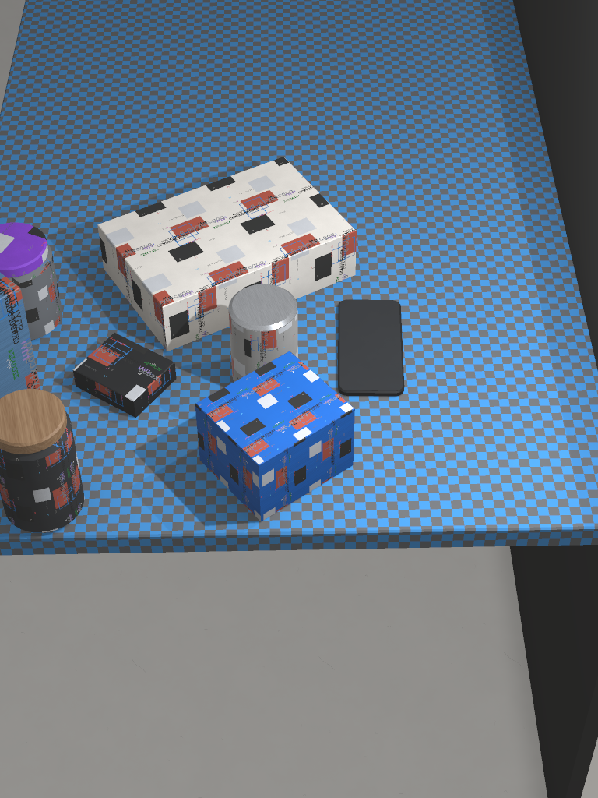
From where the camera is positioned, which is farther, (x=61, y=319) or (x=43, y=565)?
(x=43, y=565)

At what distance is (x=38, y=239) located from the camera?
158.1 centimetres

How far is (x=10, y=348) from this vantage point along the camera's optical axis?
4.692ft

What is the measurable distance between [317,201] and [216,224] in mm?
126

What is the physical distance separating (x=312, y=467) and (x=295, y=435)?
54 millimetres

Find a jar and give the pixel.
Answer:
(38, 462)

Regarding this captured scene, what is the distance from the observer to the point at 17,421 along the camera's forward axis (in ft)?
4.46

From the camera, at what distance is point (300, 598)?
86.32 inches

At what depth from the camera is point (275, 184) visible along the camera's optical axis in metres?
1.72

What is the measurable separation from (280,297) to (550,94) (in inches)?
21.97

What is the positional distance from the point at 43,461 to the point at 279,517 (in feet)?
0.83

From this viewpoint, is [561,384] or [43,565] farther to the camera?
[43,565]

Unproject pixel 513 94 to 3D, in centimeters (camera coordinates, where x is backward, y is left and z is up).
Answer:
(-196.6, -29.9, 42.4)

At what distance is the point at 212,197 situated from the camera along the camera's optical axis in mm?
1701

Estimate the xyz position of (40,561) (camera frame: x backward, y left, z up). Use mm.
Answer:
(-2245, 412, -258)

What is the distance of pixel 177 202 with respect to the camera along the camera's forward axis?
169.5cm

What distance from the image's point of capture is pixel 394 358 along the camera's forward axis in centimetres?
159.6

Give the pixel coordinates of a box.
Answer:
(124,374)

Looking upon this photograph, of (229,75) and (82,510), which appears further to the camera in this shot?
(229,75)
